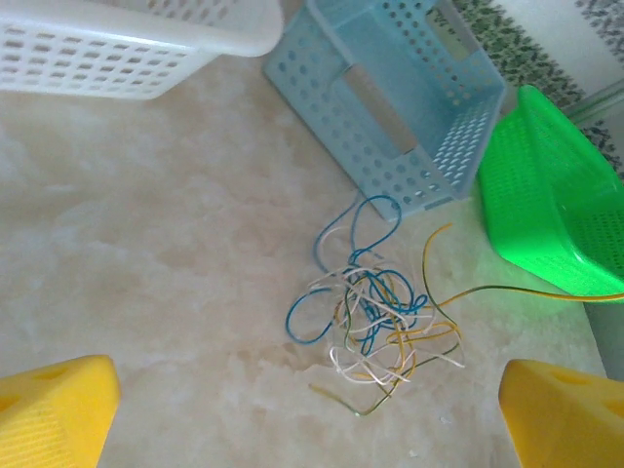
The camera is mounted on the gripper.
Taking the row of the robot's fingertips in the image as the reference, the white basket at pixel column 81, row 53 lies above it.
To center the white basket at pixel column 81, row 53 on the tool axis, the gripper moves 11 centimeters left and 7 centimeters up.
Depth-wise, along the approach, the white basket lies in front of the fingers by 13 centimeters.
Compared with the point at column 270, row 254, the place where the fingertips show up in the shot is lower.
